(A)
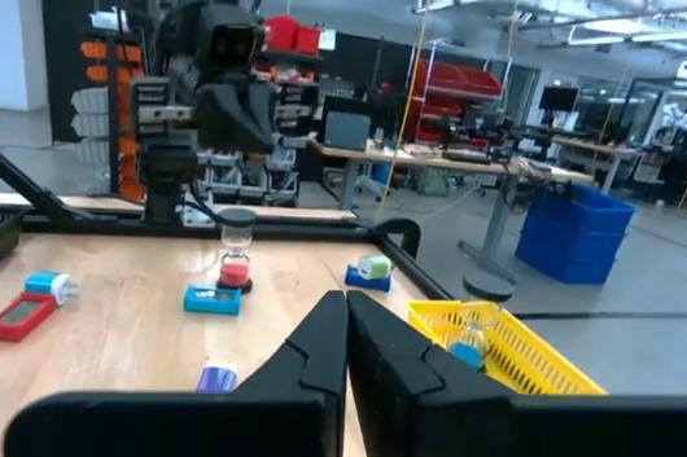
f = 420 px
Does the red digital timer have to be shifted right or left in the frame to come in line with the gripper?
right
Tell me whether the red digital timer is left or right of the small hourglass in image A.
left
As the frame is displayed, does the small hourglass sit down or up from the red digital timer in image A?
up
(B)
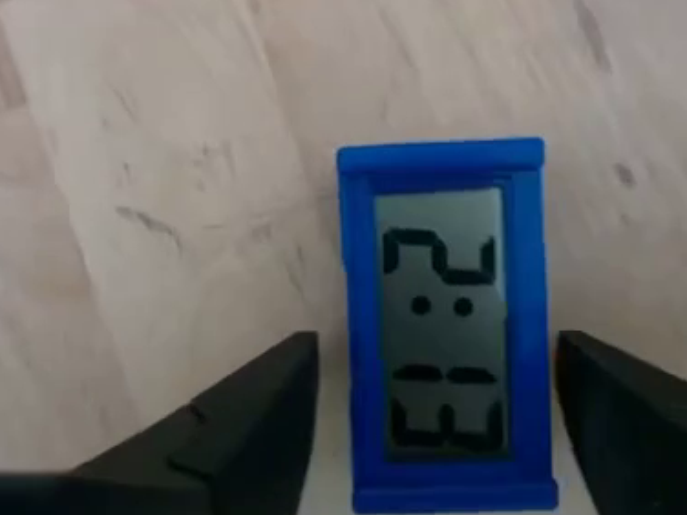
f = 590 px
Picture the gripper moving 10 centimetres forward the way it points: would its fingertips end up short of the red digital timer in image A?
Yes
